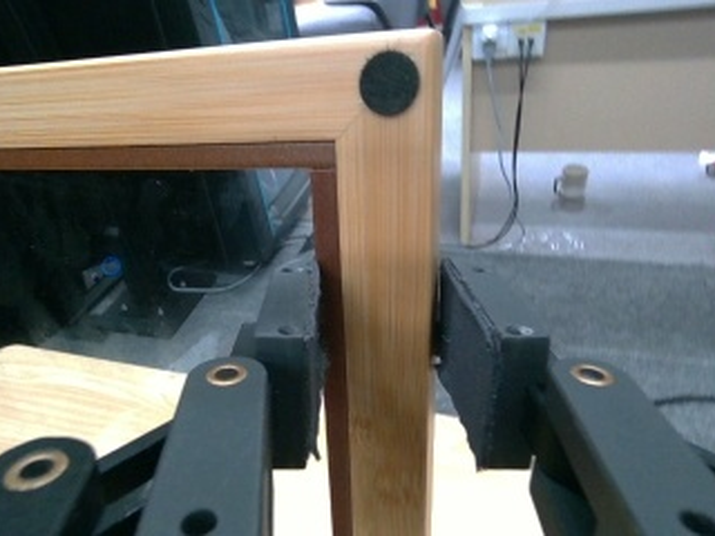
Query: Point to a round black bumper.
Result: (387, 83)
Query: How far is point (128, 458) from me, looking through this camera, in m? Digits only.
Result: 0.063
